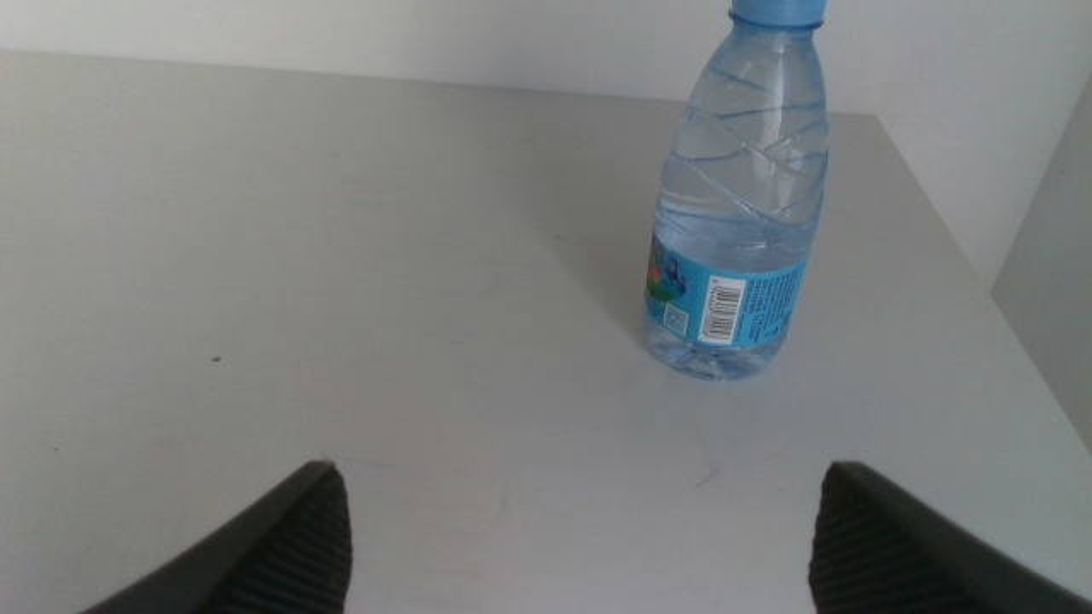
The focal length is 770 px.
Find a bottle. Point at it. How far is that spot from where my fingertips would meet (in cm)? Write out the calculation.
Where the fingertips would meet: pixel (582, 519), depth ~ 11.9 cm
Bottle: pixel (744, 167), depth ~ 27.8 cm
Ahead = object depth - fingertip depth = 27.8 - 11.9 = 15.9 cm
Right of the fingertips ~ 6.8 cm
Down from the fingertips ~ -8.4 cm
Distance = sqrt(ahead**2 + right**2 + down**2) = sqrt(15.9**2 + 6.8**2 + (-8.4)**2) = 19.2 cm
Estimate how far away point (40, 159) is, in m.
0.489
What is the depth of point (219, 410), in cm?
31.6
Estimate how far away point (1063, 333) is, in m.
0.561
